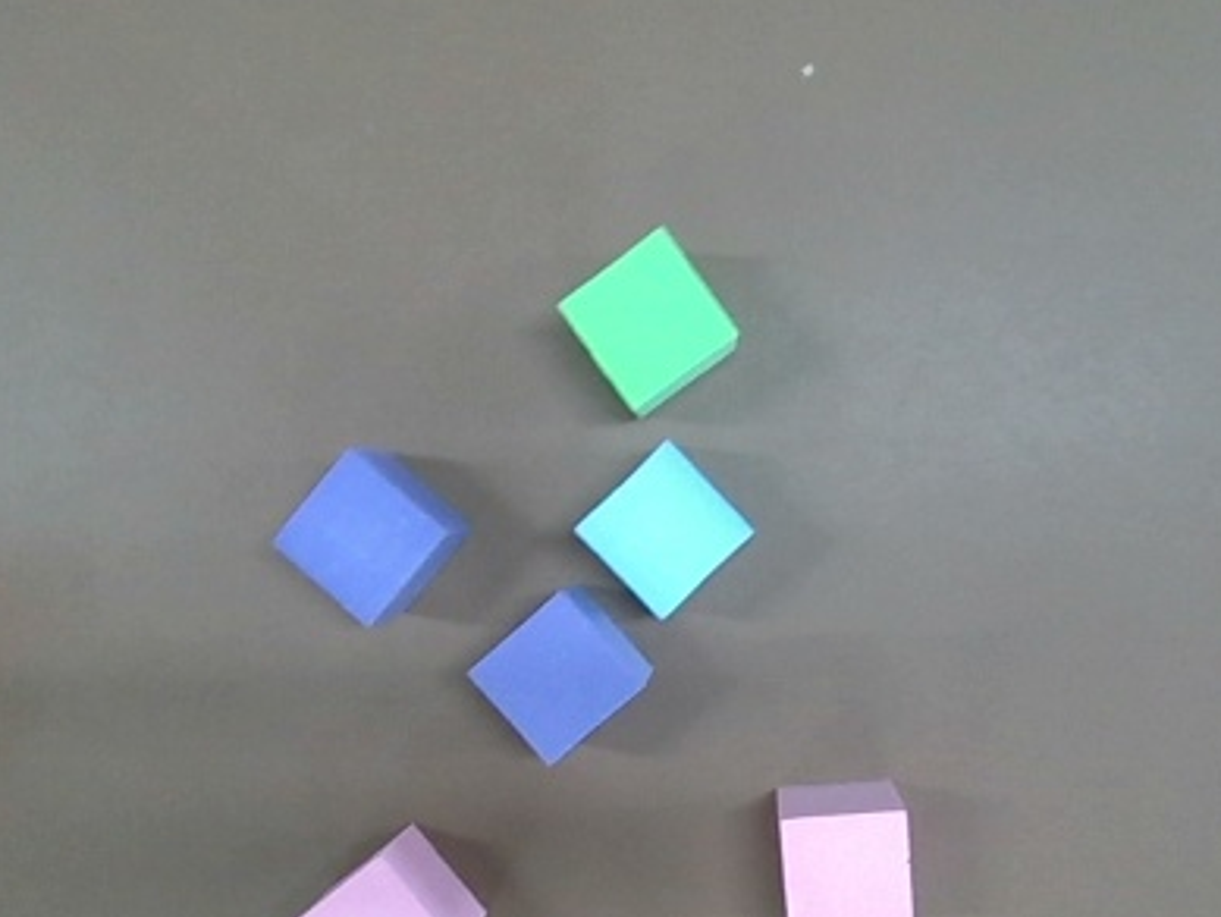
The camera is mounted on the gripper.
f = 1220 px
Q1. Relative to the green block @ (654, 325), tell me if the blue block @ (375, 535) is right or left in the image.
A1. left

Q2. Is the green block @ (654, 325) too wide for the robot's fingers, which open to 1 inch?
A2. yes

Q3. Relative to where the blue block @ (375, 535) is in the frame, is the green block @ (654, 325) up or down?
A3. up

